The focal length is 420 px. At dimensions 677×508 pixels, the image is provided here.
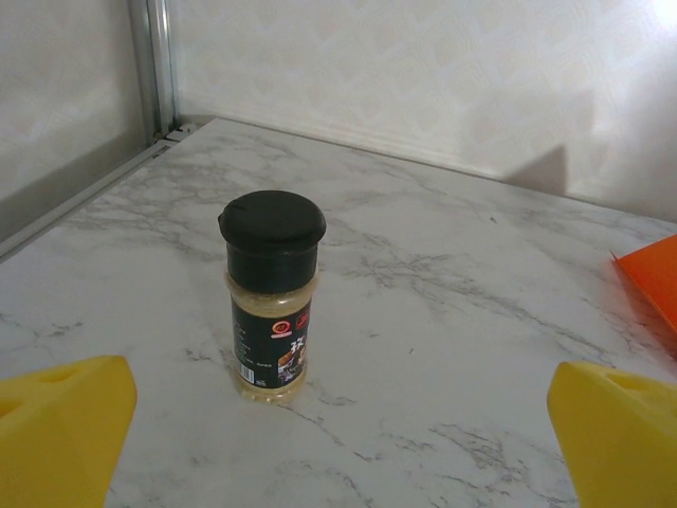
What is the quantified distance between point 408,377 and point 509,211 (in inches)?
9.88

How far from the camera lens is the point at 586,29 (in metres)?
0.378

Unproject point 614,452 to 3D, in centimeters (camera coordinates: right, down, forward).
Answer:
(4.9, 3.5, 7.3)

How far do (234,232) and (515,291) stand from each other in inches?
9.54

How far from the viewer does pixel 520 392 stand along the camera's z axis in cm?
24.1

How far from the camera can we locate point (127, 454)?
182 millimetres

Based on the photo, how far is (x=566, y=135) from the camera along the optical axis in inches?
17.10

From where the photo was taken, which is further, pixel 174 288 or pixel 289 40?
pixel 289 40

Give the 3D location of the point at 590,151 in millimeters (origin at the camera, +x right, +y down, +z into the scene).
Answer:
(271, -107, 438)

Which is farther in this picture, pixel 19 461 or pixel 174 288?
pixel 174 288

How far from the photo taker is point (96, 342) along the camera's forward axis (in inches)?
8.95

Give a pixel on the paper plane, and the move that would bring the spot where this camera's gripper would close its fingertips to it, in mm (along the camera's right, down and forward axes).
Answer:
(653, 277), offset (253, -9, 234)

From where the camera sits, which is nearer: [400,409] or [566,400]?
[566,400]

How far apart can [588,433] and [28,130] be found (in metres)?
0.435

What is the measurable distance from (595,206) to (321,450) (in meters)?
0.416

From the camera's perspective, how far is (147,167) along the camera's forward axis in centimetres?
38.7

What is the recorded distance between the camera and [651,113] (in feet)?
1.329

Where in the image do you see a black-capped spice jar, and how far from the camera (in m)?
[272,295], 0.164 m

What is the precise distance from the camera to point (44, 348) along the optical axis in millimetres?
220
